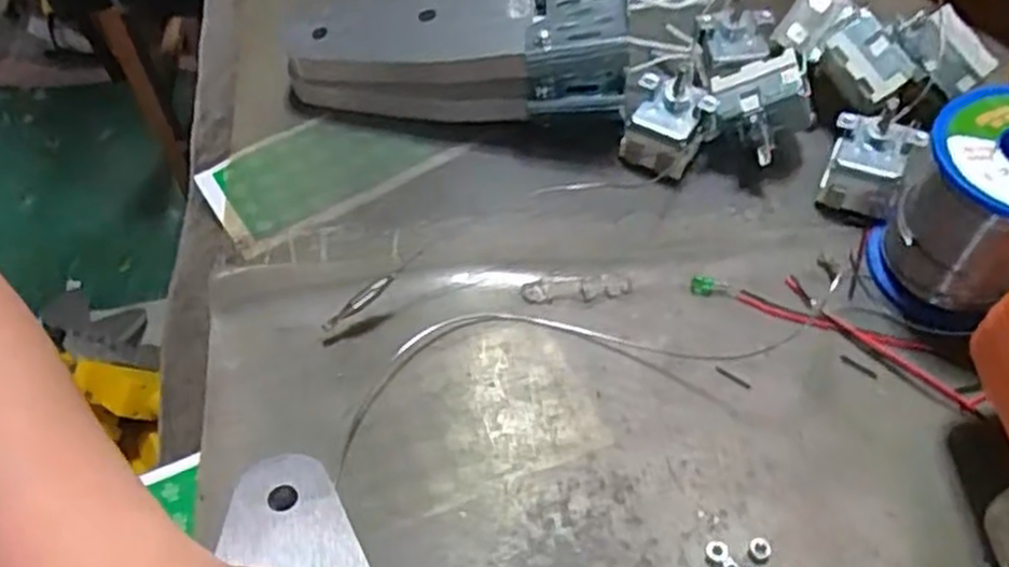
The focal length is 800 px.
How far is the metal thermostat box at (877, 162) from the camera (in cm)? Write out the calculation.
Endpoints: (886, 120), (854, 221)
Physical span ≈ 4.5 cm
Span in pixels = √((886 - 854)² + (221 - 120)²) = 106 px
Distance from the camera = focal length · physical span / span in pixels = 800 · 4.5 / 106 = 34.0 cm
